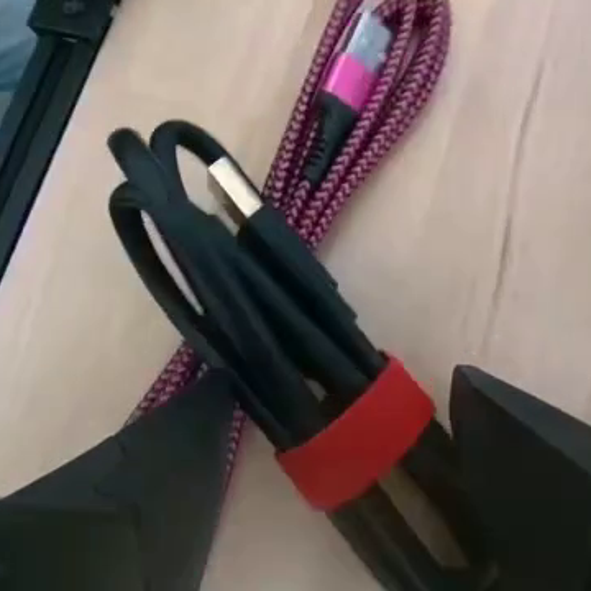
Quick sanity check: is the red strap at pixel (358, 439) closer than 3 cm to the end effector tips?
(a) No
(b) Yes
b
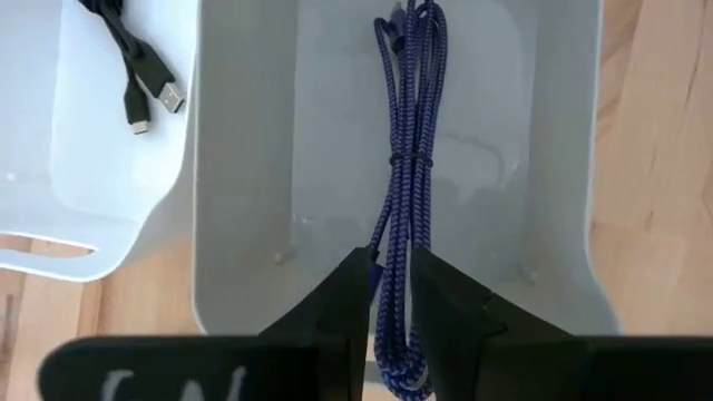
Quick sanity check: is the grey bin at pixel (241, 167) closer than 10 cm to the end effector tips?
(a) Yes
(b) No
a
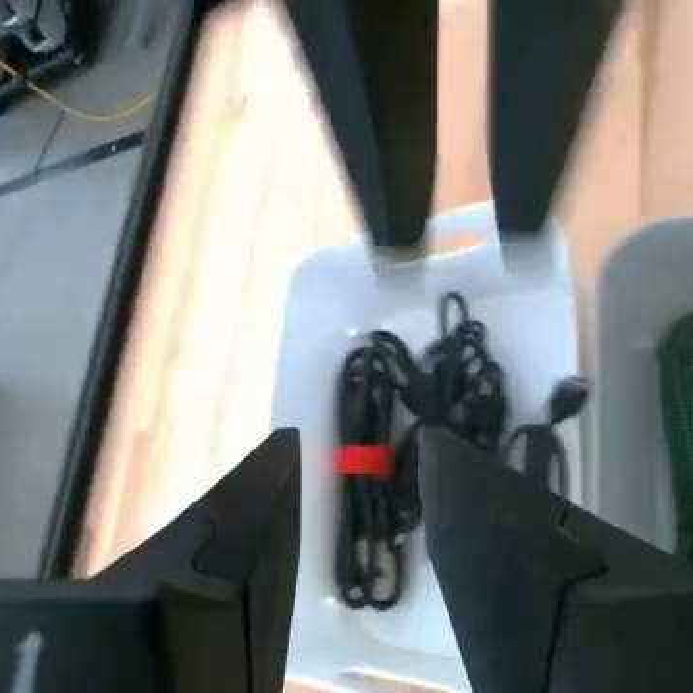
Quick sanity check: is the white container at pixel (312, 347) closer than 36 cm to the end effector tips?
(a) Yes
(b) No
a
